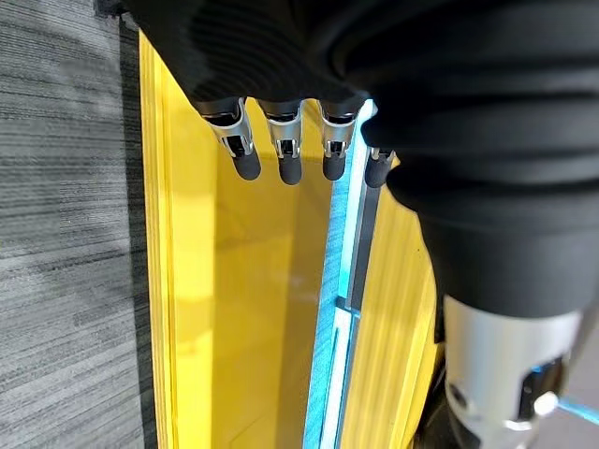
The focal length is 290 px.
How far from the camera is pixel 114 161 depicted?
1.450 ft

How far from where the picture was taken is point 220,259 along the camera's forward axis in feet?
1.397

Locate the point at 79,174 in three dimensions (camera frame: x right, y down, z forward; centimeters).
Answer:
(-31.7, -9.4, 41.1)

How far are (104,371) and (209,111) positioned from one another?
54.6 centimetres

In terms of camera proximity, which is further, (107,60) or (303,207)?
(303,207)

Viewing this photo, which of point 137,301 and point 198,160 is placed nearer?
point 198,160

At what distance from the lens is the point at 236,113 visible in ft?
0.379

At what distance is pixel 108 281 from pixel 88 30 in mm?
354

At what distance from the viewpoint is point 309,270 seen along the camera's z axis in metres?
0.645

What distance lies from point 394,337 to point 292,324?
0.468m

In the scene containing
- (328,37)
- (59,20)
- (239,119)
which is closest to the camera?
(328,37)

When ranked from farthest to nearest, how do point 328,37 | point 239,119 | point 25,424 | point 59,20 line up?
point 25,424
point 59,20
point 239,119
point 328,37

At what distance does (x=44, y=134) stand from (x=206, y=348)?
355 mm

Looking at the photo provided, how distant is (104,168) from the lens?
1.423 ft

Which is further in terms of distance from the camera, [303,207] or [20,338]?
[303,207]

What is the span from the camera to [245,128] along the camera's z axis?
135 mm

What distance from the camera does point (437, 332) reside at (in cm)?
7.5

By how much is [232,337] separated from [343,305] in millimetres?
568

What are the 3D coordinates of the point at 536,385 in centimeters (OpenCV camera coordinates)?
(4.9, 3.1, 6.2)

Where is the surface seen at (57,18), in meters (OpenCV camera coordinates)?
(-0.312, -0.281, 0.362)

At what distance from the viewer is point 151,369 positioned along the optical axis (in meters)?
0.548

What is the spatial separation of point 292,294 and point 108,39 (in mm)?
503

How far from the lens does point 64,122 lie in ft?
1.274
